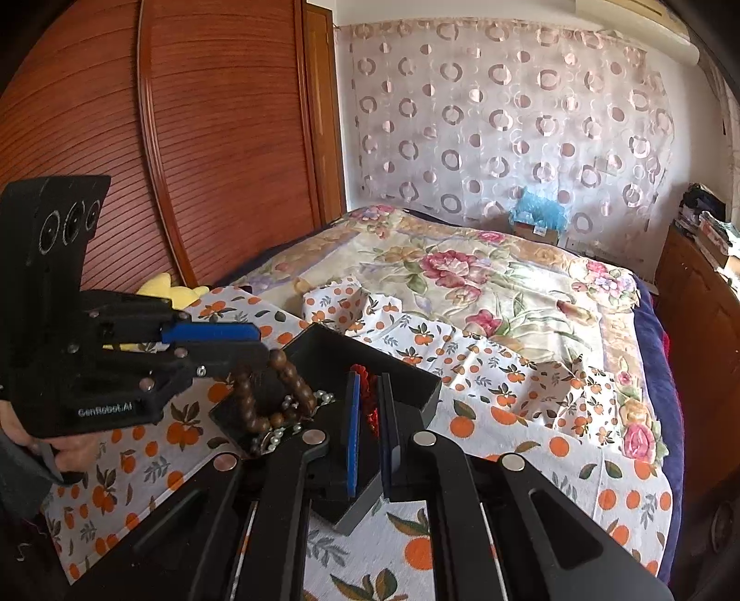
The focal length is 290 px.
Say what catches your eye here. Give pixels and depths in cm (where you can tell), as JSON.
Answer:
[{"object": "black box", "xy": [332, 341], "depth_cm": 24.8}, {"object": "red braided bracelet", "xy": [367, 396]}, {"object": "pearl string", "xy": [282, 432]}, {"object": "wooden wardrobe", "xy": [209, 138], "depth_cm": 71.4}]

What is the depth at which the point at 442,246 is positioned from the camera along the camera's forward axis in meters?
1.135

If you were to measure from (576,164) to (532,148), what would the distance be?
0.305 metres

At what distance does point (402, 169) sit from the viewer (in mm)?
1904

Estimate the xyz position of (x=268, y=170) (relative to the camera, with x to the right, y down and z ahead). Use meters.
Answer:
(-0.399, -0.563, 0.989)

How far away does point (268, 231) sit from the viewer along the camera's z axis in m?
1.100

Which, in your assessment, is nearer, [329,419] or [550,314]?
[329,419]

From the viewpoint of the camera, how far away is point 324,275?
0.933 m

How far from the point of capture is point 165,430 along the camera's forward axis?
0.736 feet

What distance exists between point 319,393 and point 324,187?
49.28 inches

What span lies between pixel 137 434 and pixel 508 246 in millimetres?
1285

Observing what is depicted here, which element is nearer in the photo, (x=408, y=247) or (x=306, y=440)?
(x=306, y=440)

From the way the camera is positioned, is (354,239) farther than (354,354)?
Yes

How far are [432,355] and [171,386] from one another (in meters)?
0.607

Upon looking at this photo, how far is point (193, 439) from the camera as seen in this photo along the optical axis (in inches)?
8.64

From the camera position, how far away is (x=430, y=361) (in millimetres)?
640

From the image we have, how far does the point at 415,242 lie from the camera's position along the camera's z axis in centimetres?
118.2

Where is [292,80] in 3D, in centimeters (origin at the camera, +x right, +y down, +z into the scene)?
(-32.1, -97.1, 87.1)
